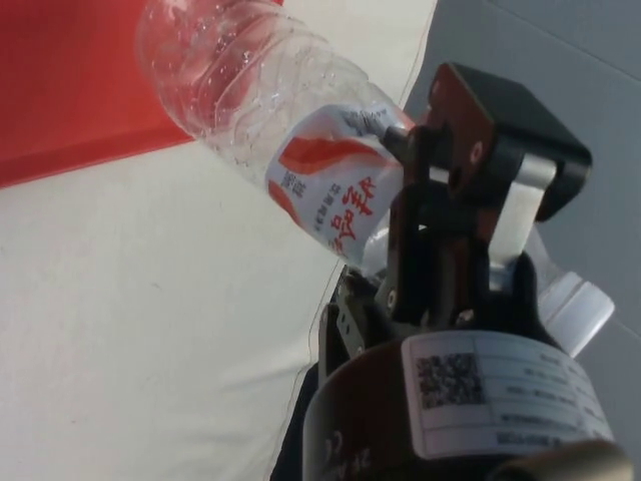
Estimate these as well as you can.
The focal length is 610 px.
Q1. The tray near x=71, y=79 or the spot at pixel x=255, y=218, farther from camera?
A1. the spot at pixel x=255, y=218

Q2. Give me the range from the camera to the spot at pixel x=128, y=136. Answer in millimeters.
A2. roughly 403mm

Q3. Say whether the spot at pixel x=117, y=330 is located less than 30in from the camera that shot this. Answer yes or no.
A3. yes

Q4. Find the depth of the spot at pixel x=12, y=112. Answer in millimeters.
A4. roughly 339mm

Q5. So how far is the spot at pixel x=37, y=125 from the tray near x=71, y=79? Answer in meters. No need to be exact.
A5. roughly 0.03m

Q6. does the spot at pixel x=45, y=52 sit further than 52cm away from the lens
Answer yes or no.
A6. no

